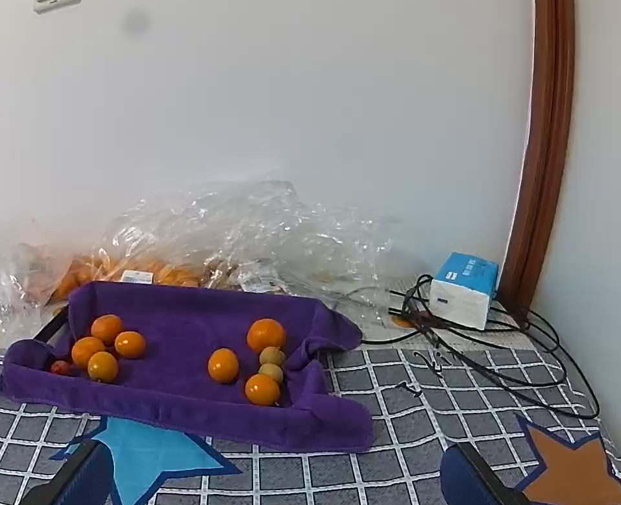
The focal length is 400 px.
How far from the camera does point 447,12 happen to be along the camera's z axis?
540mm

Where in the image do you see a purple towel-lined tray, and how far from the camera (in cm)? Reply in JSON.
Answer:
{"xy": [165, 401], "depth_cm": 31.6}

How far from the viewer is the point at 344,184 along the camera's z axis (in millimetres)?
632

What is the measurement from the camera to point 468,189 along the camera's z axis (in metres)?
0.648

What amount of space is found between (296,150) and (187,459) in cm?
46.5

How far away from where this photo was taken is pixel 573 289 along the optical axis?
54.0 cm

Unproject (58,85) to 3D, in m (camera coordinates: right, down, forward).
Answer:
(-0.399, -0.301, 0.529)

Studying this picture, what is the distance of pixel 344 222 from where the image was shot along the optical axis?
544mm

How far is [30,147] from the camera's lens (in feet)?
1.824

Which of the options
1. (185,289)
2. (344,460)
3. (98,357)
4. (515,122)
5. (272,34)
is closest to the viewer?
(344,460)

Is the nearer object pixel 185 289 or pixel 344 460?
pixel 344 460

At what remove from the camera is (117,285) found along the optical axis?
19.94 inches

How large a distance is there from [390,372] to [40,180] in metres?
0.636

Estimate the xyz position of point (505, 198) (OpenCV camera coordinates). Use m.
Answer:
(0.347, -0.110, 0.655)

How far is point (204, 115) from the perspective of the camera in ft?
1.899

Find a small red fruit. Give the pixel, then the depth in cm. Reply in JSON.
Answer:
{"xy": [60, 368], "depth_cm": 35.3}

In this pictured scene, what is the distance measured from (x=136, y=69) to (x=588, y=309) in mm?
773

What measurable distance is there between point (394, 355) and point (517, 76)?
521 mm

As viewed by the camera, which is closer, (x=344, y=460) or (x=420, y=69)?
(x=344, y=460)
